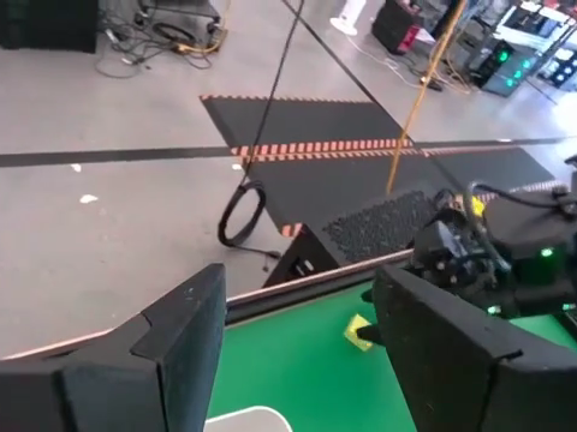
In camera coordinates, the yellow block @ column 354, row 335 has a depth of 45.9 centimetres.
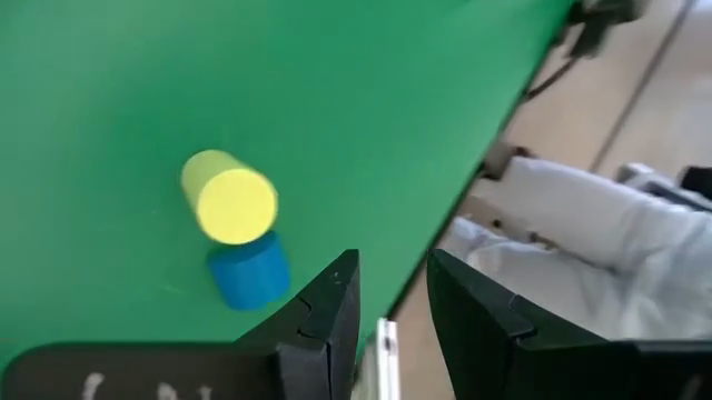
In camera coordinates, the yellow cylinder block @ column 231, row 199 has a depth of 12.7 centimetres.
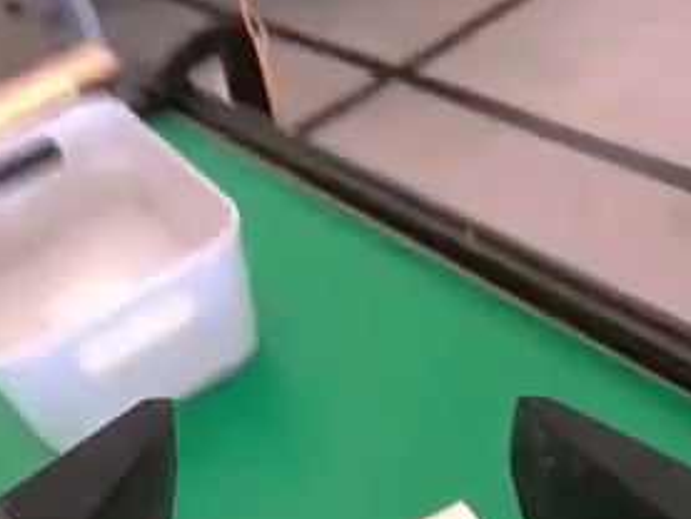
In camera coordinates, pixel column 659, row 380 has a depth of 36.1 centimetres.
